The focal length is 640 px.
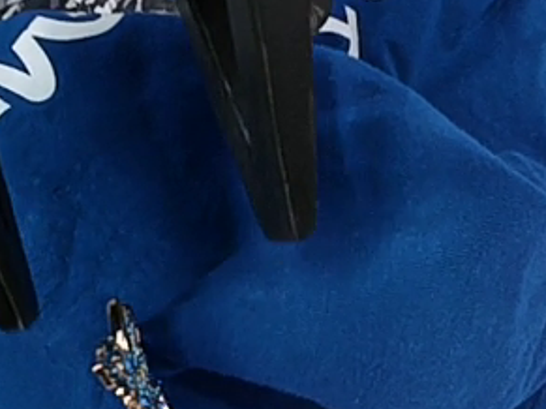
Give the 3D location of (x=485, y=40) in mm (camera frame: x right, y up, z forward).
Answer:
(91, 68, 256)

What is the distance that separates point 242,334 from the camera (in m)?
0.101

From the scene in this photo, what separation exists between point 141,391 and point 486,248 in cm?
6.6

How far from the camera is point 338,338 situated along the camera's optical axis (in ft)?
0.342

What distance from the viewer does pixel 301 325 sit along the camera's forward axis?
0.103m

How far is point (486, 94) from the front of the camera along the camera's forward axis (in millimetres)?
246

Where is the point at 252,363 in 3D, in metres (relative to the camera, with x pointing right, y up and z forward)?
(-0.003, -0.026, 0.102)

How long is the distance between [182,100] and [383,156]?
46 millimetres

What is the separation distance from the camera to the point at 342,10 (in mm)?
244

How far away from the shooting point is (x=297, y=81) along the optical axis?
86mm

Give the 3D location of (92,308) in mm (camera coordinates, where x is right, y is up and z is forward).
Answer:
(-35, -21, 122)

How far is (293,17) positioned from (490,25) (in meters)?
0.204

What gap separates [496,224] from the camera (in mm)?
112

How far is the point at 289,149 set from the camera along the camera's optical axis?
0.089 metres

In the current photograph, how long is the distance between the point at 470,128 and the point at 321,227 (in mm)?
152

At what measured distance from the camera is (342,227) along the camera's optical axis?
110mm
